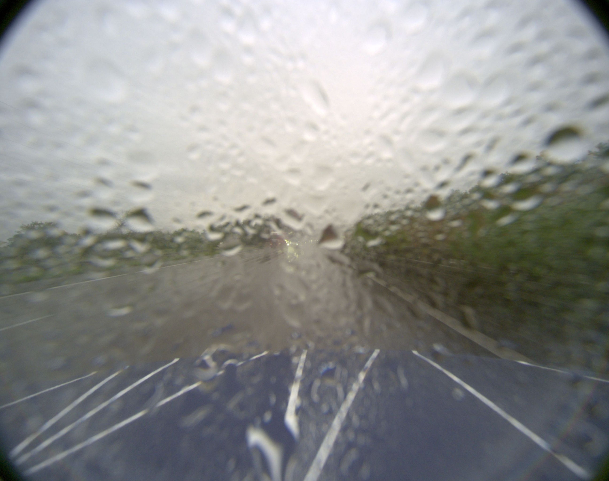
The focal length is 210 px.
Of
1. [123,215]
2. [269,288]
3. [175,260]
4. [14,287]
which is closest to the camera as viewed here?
[269,288]

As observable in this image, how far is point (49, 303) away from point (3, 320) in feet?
5.51

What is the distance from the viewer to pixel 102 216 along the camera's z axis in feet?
109

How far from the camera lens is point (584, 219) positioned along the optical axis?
2801mm

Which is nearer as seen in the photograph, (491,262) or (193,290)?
(491,262)

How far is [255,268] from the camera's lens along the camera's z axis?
12.9 meters

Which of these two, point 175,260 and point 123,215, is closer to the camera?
point 175,260

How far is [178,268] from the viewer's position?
14504 millimetres

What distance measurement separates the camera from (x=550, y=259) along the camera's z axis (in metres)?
3.01

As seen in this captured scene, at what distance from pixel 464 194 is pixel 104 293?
5248 centimetres

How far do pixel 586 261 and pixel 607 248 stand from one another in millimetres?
231

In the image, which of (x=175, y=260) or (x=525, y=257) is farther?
(x=175, y=260)

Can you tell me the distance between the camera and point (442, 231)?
22.2 ft

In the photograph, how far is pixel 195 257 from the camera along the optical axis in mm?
25059

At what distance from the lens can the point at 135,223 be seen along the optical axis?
3786 centimetres

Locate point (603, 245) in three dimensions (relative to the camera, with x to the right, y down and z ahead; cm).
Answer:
(349, 3, 250)

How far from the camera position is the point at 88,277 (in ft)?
43.6

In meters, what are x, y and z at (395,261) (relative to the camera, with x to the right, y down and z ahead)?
(3.39, 0.71, 8.08)

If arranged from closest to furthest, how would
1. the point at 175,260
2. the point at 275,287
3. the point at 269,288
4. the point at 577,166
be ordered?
the point at 275,287
the point at 269,288
the point at 175,260
the point at 577,166

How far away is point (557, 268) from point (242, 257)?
865 inches

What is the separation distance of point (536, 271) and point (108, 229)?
159ft

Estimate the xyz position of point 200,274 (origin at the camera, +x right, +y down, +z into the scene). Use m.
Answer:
(-5.46, 1.67, 11.10)

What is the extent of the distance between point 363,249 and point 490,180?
75.1 m
